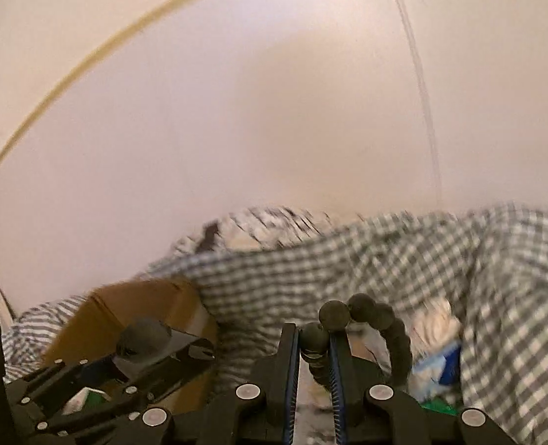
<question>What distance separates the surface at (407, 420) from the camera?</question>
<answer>It's roughly 5.6cm from the lens.</answer>
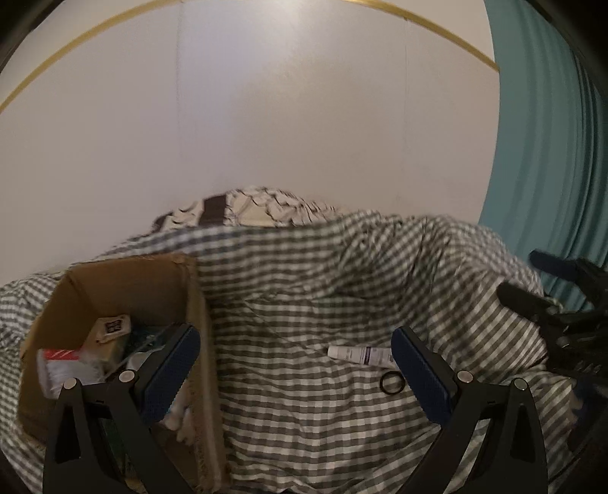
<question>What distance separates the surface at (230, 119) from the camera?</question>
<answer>It's roughly 28.5cm from the lens.</answer>
